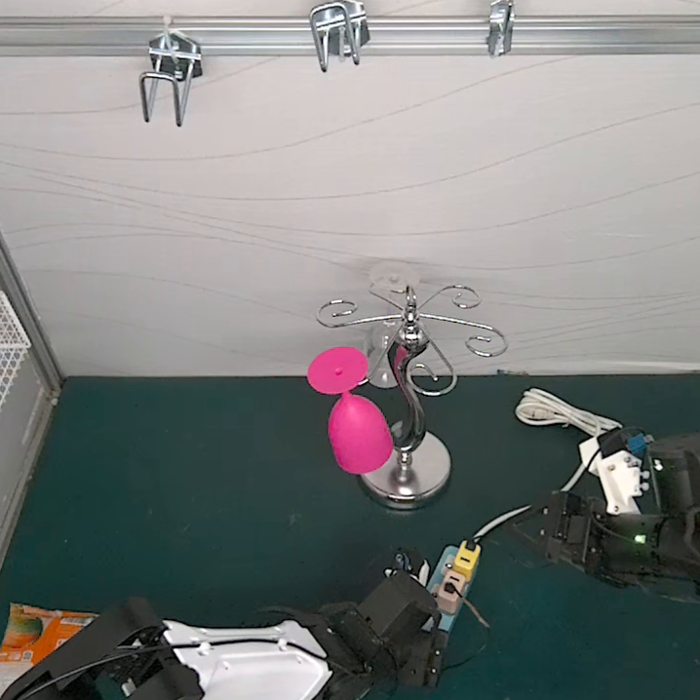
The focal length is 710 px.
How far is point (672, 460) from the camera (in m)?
0.59
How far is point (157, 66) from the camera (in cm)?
80.1
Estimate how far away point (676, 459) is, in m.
0.59
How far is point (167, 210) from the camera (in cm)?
103.3
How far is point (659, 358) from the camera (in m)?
1.25
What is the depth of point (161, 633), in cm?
50.5
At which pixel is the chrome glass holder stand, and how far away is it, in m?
(408, 361), 0.935 m
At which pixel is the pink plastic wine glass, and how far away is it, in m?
(359, 436), 0.933 m
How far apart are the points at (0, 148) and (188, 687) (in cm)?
82.6
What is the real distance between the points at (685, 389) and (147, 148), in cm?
93.7
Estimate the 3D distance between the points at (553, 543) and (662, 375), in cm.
68.5
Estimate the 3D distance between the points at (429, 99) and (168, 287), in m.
0.49
